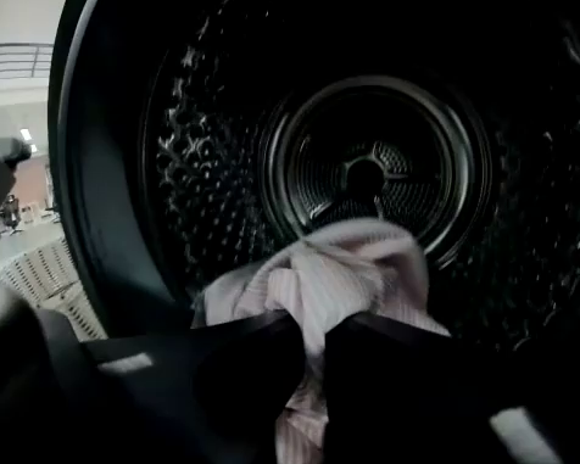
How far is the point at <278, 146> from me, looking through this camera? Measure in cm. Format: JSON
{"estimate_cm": 44.0}
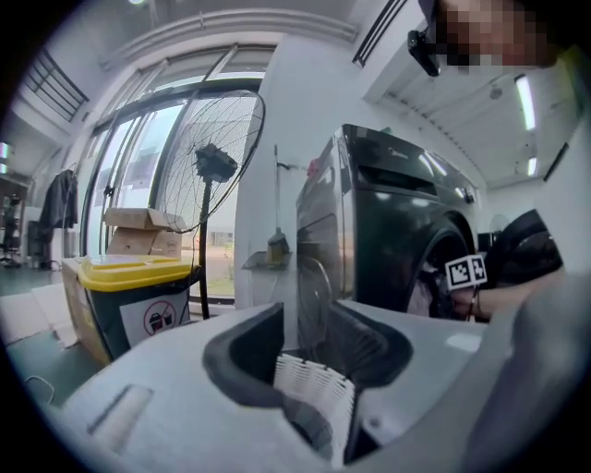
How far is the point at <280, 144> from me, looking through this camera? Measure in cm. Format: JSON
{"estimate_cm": 96.3}
